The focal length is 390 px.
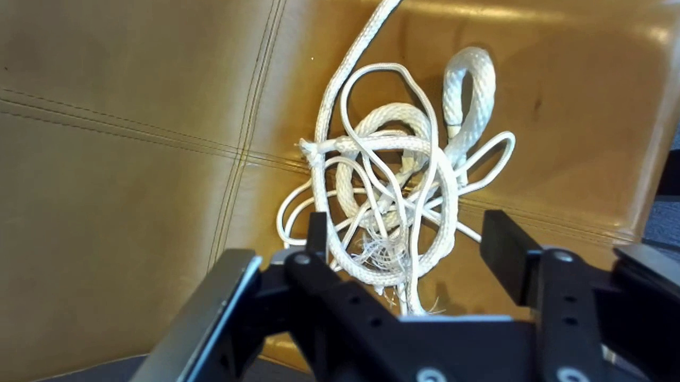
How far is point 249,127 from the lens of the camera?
412mm

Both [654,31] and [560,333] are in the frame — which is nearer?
[560,333]

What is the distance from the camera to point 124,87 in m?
0.286

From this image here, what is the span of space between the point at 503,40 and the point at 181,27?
30.0 cm

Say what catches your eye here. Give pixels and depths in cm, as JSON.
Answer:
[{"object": "tan leather chair", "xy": [132, 239], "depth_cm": 32.0}]

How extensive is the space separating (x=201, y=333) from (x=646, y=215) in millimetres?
425

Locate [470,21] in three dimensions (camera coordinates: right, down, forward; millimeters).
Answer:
(132, -173, 394)

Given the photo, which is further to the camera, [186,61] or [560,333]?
[186,61]

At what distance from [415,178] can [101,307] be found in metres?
0.297

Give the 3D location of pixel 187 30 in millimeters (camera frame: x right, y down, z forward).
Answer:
(-124, -132, 319)

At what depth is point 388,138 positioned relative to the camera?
15.26 inches

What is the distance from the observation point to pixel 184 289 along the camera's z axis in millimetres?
377

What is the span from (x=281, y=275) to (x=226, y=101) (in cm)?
30.2

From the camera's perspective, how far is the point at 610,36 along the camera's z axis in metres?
0.367

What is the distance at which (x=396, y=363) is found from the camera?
2.84 inches

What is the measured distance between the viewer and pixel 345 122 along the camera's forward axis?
15.86 inches

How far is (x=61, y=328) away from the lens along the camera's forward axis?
27.4 cm
